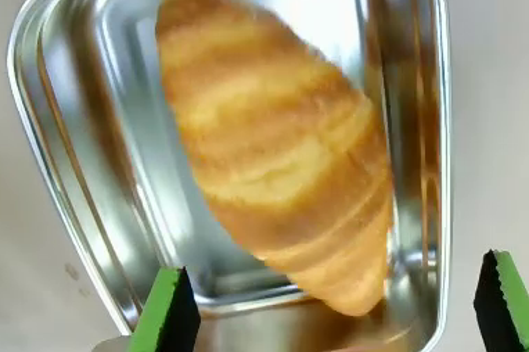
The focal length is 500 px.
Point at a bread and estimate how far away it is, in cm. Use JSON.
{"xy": [273, 166], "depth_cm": 16.1}
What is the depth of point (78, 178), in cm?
16.0
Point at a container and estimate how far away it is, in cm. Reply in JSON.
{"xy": [416, 9], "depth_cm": 15.0}
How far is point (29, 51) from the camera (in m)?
0.132
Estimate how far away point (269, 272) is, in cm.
23.9
